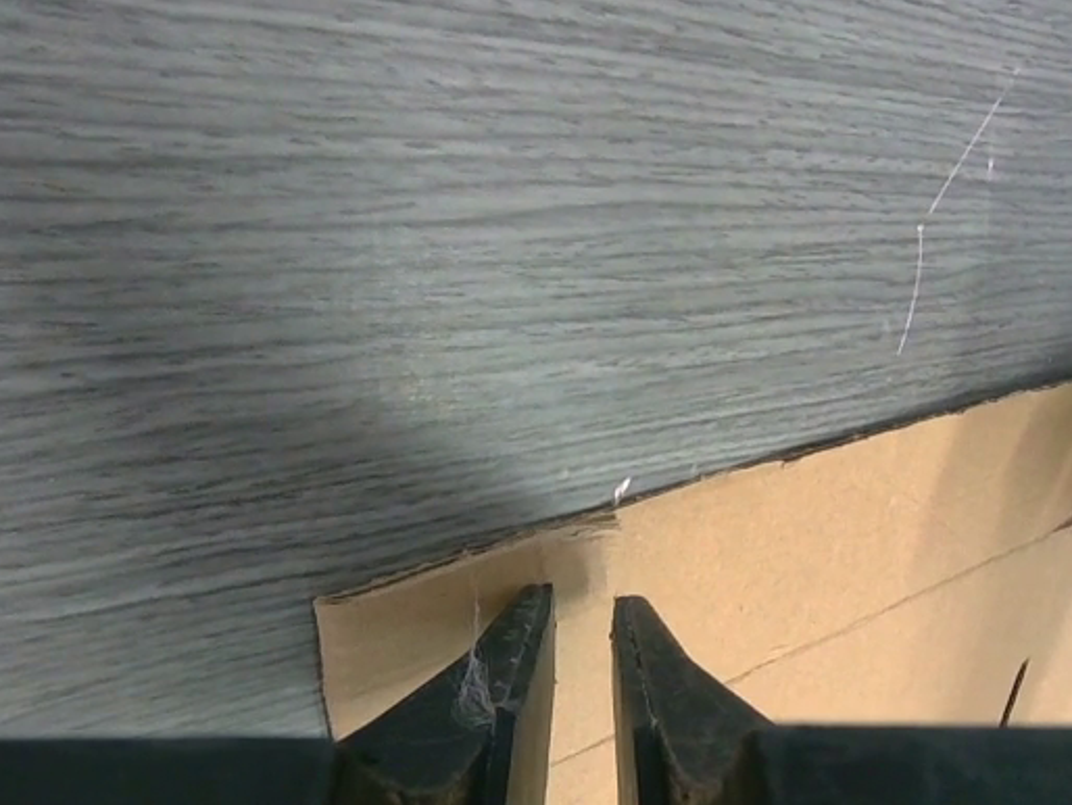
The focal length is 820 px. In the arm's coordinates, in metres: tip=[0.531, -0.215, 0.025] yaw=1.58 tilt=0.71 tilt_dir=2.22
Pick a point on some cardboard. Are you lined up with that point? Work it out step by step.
Cardboard: at (879, 578)
Going straight down, the gripper lands at: (555, 578)
Gap right in the image ≈ 0.103 m
Gap up in the image ≈ -0.036 m
Image right, in the arm's axes = (cos(yaw), sin(yaw)) = (cos(1.58), sin(1.58)) = (-0.009, 1.000)
Image up, in the arm's axes = (-sin(yaw), cos(yaw)) = (-1.000, -0.009)
Move = gap right * image right + gap up * image up = 0.103 * (-0.009, 1.000) + (-0.036) * (-1.000, -0.009) = (0.035, 0.103) m
Goal = tip + move = (0.531, -0.215) + (0.035, 0.103) = (0.566, -0.112) m
Length of the move = sqrt(0.035^2 + 0.103^2) = 0.109 m
Lined up (within 0.02 m)? 0.109 >= 0.02, so no
